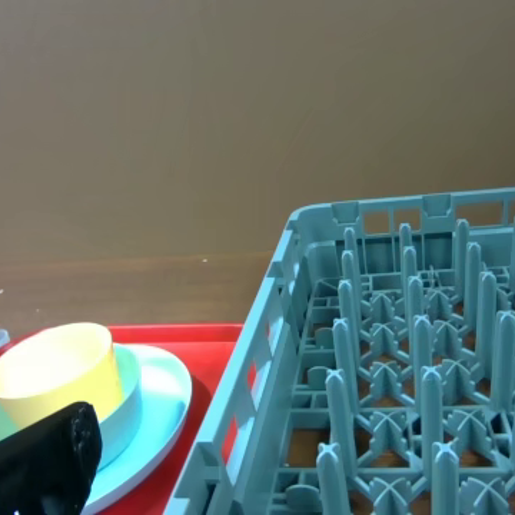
[request] Holding the yellow cup still, which way must the gripper be shifted, left or right as the camera sees it, to end up at the yellow cup?
[reply] Left
[request] Suppose the yellow cup gets flicked horizontally so it leaves the picture as soon as possible. Does it go right or left?
[reply] Left
